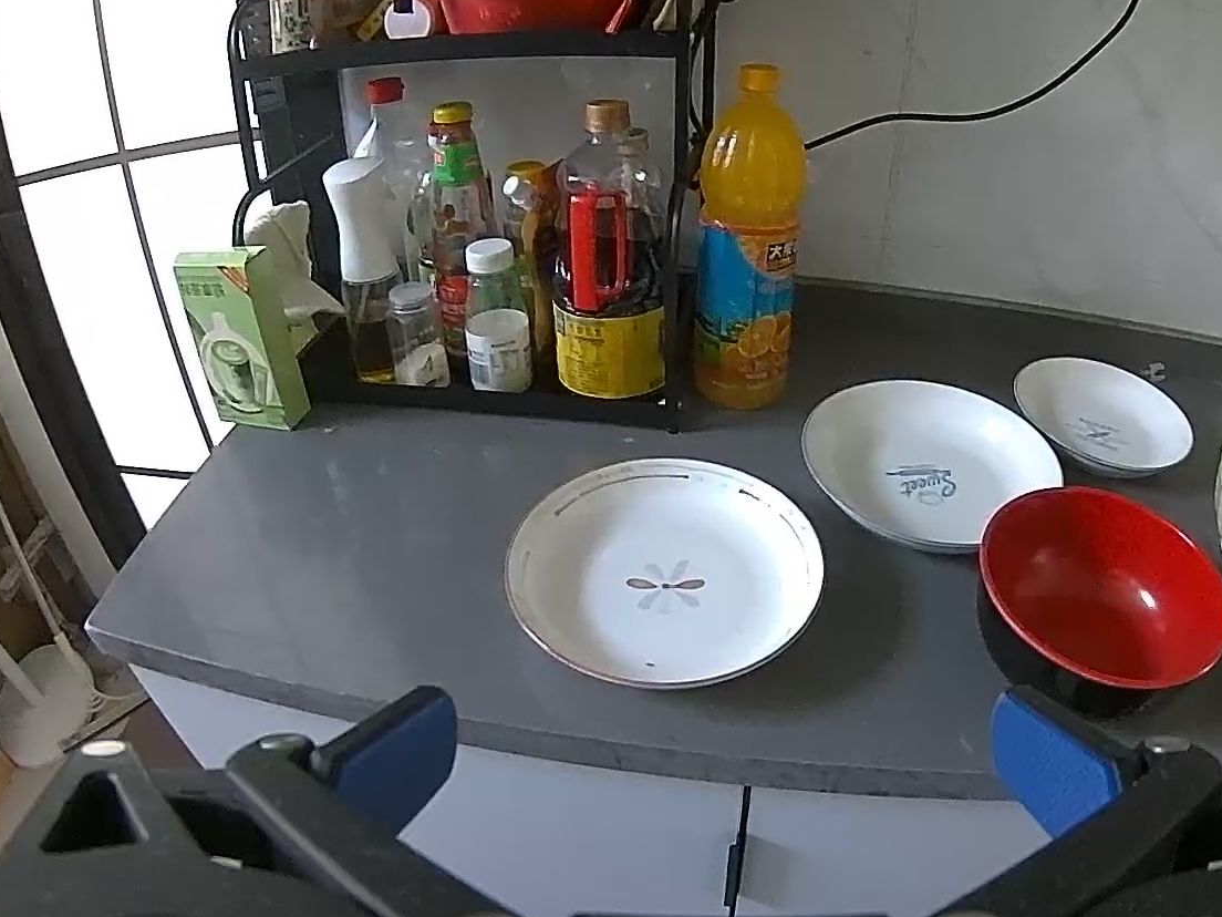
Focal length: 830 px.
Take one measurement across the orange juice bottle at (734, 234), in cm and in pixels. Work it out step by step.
Real size ≈ 7.4 cm
Opposite edges: (702, 231), (796, 240)
Size in pixels = √((796 - 702)² + (240 - 231)²) = 94 px
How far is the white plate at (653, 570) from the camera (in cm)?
53.8
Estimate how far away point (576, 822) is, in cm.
54.7
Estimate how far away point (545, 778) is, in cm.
51.2
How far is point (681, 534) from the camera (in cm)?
58.8
